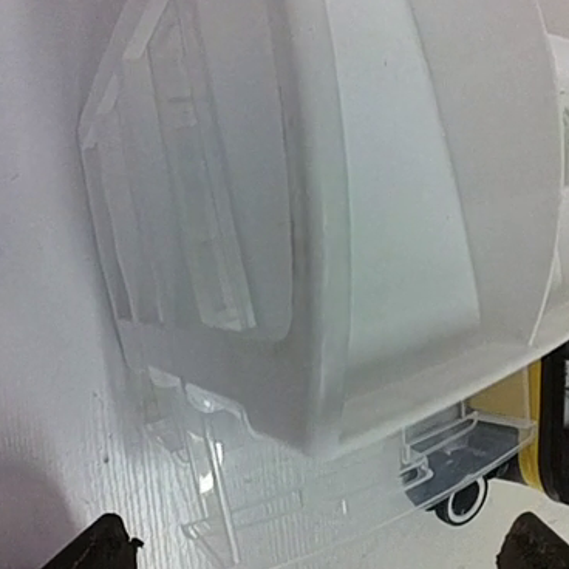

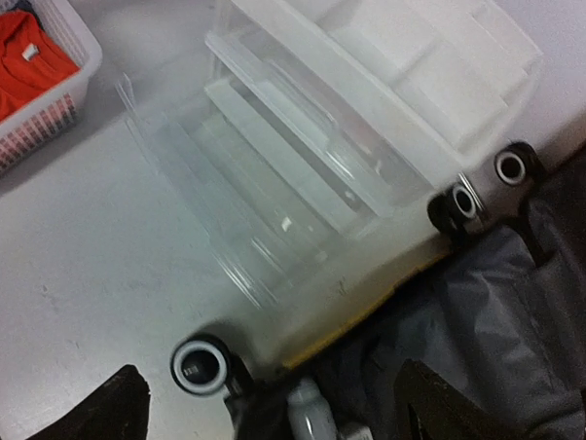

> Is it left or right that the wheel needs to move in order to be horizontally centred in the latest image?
Right
